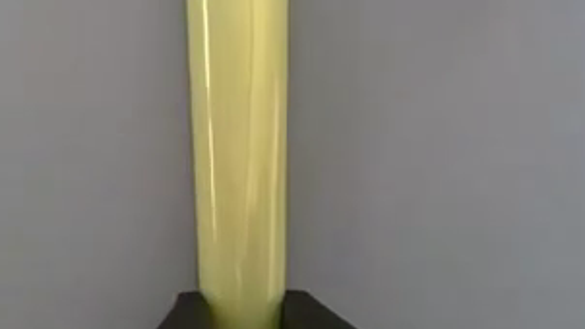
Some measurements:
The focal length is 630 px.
Operator: Let me know the depth of the olive-green utensil at pixel 237,86.
Robot: Approximately 10.1 centimeters.
Operator: Checking: how far is the olive-green utensil at pixel 237,86 from the spot at pixel 190,128?
Robot: Approximately 1.3 centimeters.
Operator: Find the distance between the spot at pixel 221,283 and the camera.
Robot: Approximately 9.7 centimeters.
